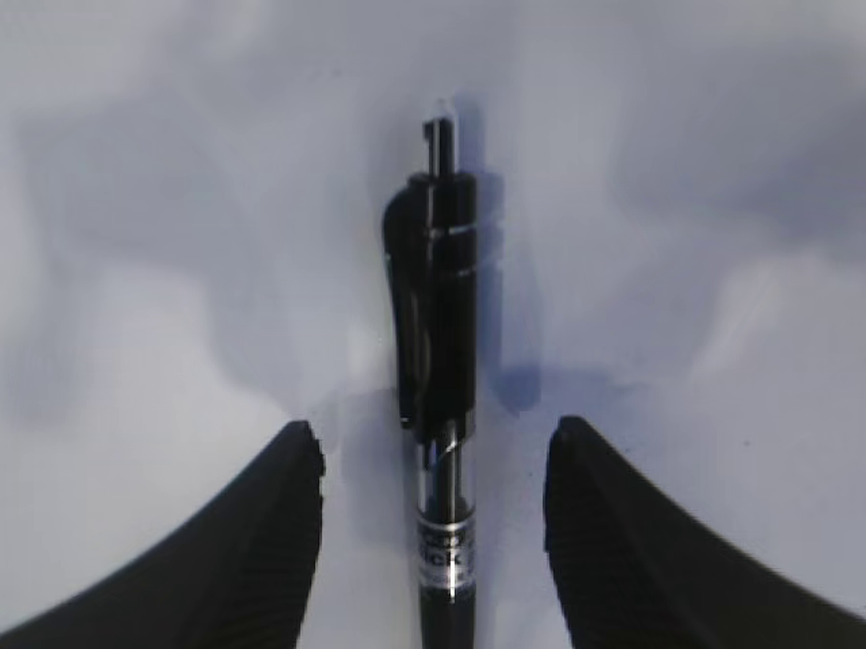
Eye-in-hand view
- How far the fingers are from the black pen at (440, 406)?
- About 0.7 centimeters straight-line.
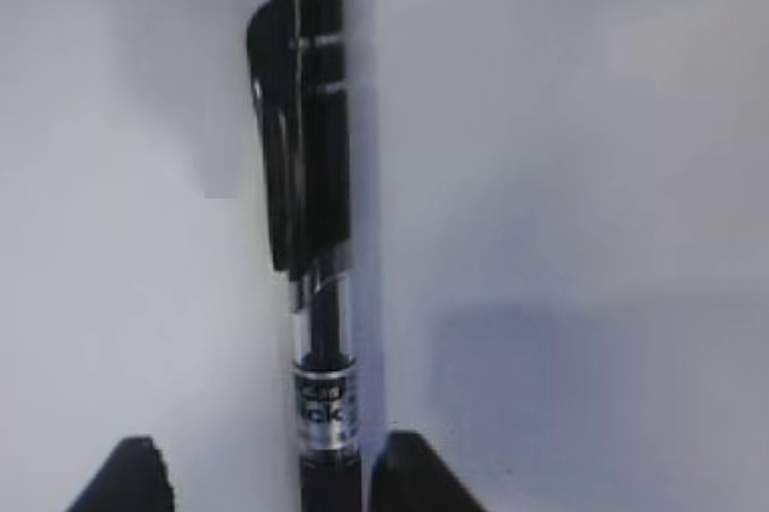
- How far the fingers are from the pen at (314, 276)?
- About 5.2 centimeters straight-line.
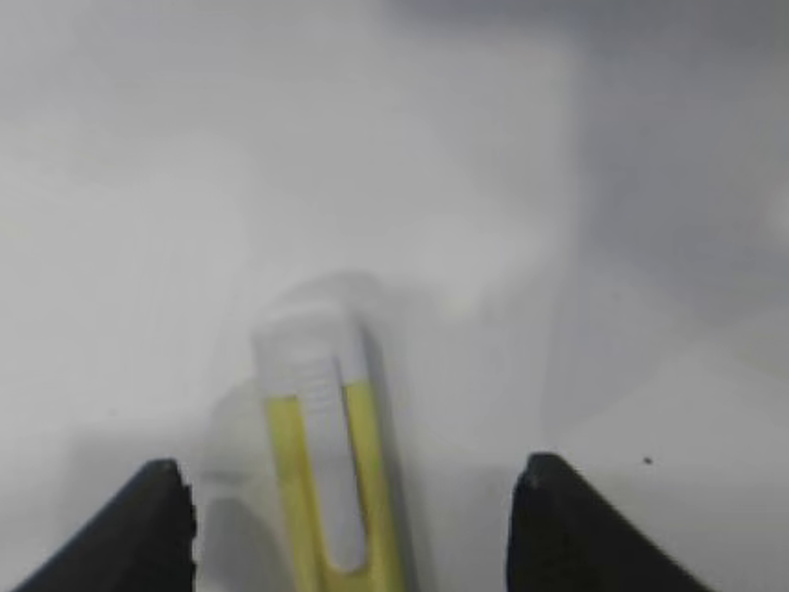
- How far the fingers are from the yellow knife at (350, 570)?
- About 1.5 centimeters straight-line.
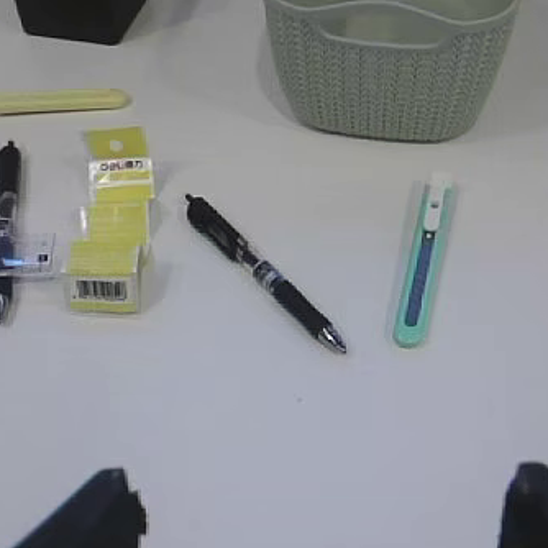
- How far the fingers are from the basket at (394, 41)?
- About 37.9 centimeters straight-line.
